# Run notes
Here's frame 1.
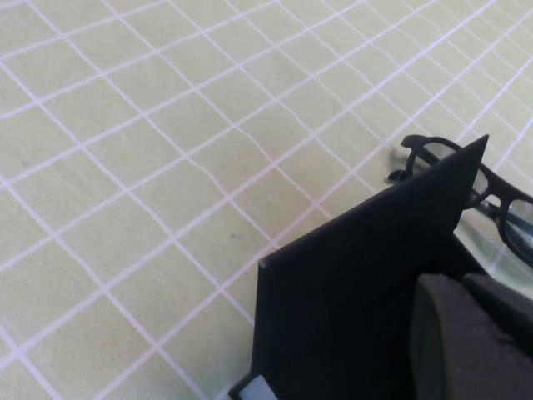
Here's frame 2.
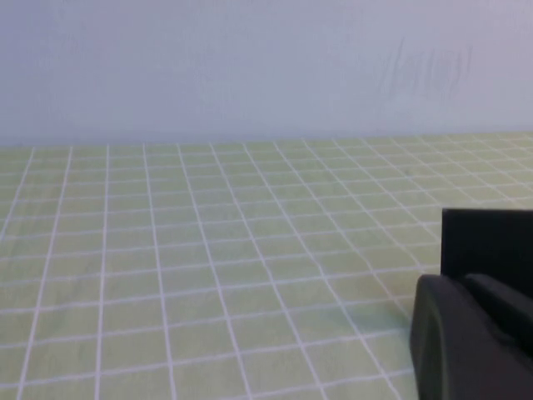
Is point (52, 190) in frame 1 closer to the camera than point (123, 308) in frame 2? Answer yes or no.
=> Yes.
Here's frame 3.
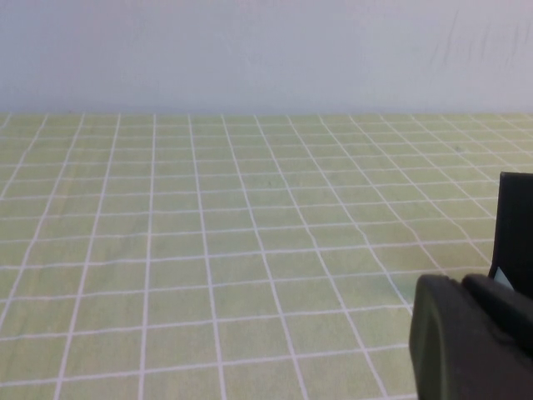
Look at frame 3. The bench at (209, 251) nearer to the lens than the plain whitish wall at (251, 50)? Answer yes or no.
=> Yes.
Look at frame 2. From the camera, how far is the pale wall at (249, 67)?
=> ~75.5 centimeters.
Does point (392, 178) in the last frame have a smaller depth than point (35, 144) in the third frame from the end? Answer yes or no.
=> No.
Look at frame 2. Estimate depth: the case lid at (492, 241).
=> ~38.0 centimeters.
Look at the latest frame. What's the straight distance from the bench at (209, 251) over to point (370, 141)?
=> ~35.8 centimeters.
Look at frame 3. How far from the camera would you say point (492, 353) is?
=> ~7.6 centimeters.
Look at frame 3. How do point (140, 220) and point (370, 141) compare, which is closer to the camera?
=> Point (140, 220).
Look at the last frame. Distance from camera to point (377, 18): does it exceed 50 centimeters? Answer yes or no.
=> Yes.
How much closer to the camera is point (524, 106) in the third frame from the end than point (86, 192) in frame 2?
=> 14.8 centimeters.
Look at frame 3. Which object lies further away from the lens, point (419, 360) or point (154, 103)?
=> Point (154, 103).
